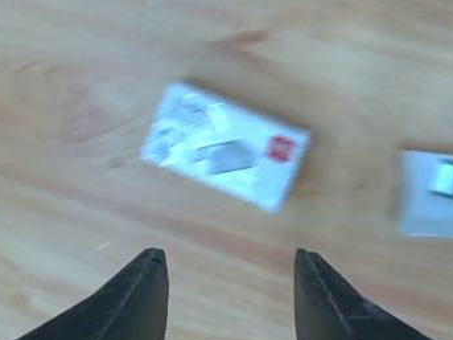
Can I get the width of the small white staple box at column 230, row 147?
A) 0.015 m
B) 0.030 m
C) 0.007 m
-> B
